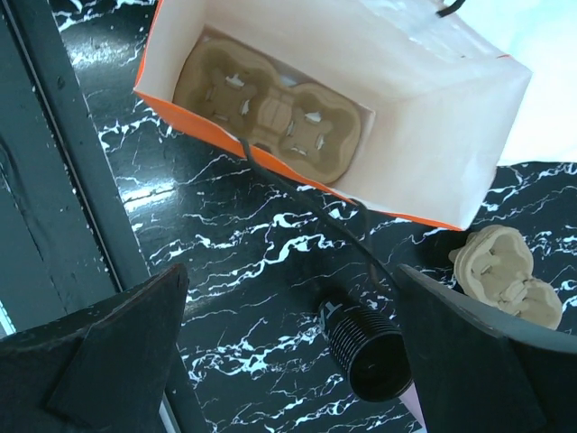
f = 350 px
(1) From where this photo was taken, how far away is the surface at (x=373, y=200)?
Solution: roughly 34.6 cm
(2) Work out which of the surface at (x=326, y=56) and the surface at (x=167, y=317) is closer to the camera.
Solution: the surface at (x=167, y=317)
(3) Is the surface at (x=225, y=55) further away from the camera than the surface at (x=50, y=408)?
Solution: yes
